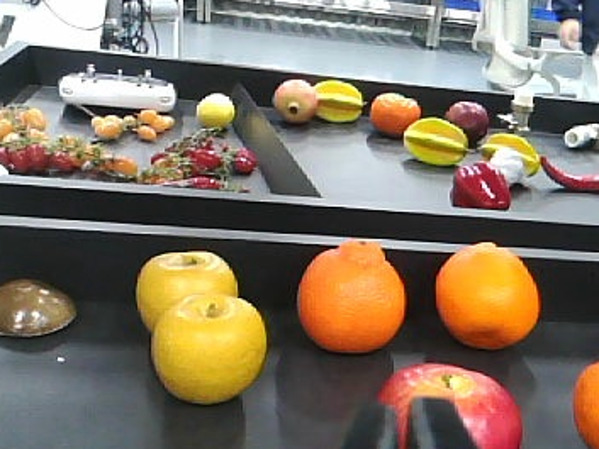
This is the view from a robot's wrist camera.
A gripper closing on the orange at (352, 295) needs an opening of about 3.6 inches.
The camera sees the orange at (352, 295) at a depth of 27.4 inches.
